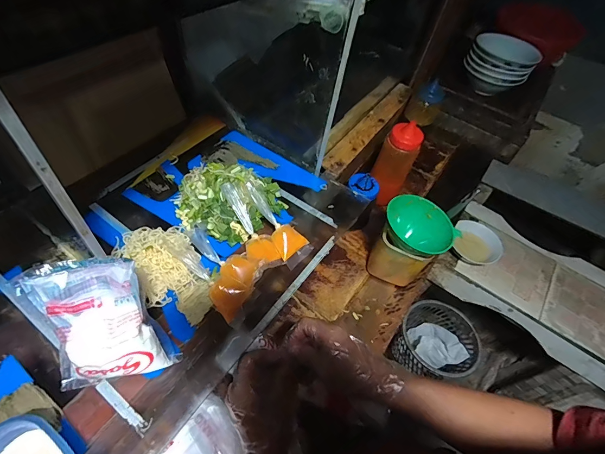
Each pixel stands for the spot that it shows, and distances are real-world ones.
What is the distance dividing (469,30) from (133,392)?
1434 mm

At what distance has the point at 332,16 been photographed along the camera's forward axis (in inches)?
17.14

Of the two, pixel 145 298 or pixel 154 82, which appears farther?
pixel 154 82

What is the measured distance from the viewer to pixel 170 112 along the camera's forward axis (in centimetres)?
64.1

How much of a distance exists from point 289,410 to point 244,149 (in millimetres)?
441

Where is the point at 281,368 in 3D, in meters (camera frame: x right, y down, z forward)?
(-0.027, 0.175, 0.425)

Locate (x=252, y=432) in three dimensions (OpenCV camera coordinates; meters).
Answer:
(-0.055, 0.223, 0.370)

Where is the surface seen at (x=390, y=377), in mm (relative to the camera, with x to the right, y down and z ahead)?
(97, 169, 394)

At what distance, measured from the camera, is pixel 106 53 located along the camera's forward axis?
529 millimetres

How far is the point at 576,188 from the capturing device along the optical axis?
1.310m

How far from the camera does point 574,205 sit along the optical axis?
3.989 feet

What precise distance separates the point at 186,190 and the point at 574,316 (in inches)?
44.08

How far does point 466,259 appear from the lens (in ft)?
3.510

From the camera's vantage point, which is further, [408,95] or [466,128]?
[466,128]

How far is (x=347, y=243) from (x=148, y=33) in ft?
1.692

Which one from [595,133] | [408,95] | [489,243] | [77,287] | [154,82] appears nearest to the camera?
[77,287]

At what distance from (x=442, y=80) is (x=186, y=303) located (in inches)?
34.90

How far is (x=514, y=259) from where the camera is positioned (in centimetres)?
111.8

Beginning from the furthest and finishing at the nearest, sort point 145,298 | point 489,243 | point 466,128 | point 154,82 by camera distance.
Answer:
1. point 489,243
2. point 466,128
3. point 154,82
4. point 145,298

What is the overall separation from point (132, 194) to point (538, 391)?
1.367 metres

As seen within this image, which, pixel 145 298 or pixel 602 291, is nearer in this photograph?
pixel 145 298

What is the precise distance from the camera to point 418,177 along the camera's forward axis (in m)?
0.844

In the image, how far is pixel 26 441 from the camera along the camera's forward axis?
31.4 cm
